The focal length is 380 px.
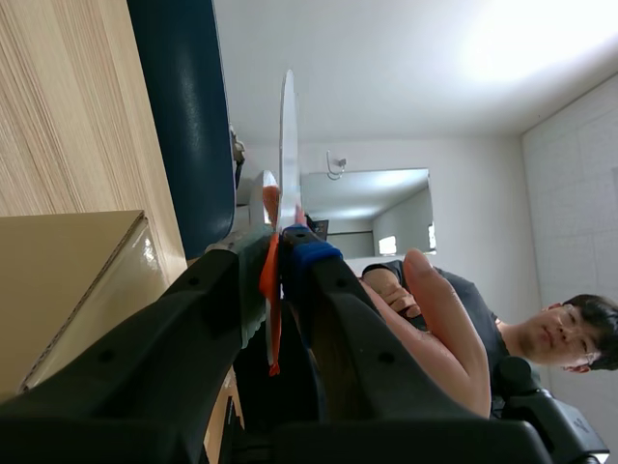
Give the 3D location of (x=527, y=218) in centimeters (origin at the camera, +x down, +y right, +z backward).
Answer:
(-7.3, 145.1, -255.8)

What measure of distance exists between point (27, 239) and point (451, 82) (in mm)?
2080

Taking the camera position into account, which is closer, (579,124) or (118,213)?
(118,213)

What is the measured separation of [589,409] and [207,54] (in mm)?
2672

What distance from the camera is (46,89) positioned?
0.263 meters

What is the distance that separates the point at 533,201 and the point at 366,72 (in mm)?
1530

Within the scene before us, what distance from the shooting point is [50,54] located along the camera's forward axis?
27.0cm

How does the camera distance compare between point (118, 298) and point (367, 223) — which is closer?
point (118, 298)

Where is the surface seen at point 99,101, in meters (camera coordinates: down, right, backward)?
(-0.114, -0.191, -0.333)

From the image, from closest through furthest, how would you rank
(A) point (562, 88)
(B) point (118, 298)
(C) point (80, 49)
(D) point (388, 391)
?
(D) point (388, 391) → (B) point (118, 298) → (C) point (80, 49) → (A) point (562, 88)

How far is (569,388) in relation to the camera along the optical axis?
89.37 inches

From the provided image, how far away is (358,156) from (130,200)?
92.07 inches

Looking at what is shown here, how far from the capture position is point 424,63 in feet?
5.697

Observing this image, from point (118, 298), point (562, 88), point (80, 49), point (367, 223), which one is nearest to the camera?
point (118, 298)

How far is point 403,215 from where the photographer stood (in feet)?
9.859

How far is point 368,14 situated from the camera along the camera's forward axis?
1404 mm

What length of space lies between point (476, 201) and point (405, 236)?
623 mm

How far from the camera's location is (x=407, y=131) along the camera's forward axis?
8.213 ft

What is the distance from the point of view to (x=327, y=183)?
8.961ft

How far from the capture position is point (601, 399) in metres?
2.044

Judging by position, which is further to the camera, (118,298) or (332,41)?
(332,41)

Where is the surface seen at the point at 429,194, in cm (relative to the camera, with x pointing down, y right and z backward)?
(-23.9, 78.3, -259.0)

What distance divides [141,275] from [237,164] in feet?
7.751
